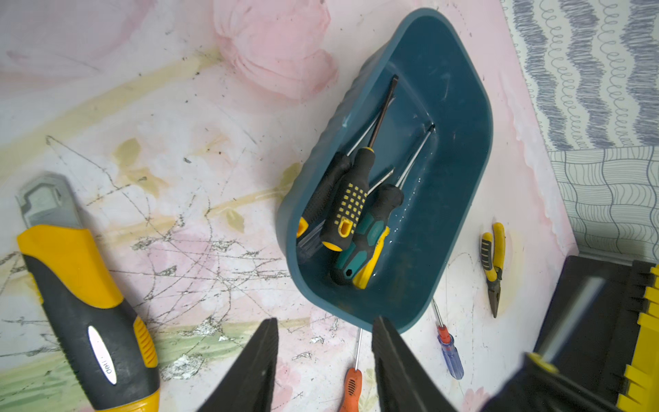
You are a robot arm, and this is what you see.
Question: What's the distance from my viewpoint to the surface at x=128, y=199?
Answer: The surface at x=128, y=199 sits about 6 inches away.

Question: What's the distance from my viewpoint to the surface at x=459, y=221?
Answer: The surface at x=459, y=221 sits about 9 inches away.

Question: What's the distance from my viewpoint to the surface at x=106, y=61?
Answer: The surface at x=106, y=61 sits about 6 inches away.

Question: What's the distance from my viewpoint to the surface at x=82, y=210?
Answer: The surface at x=82, y=210 sits about 6 inches away.

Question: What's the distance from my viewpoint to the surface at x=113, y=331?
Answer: The surface at x=113, y=331 sits about 6 inches away.

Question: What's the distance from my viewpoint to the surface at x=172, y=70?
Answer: The surface at x=172, y=70 sits about 6 inches away.

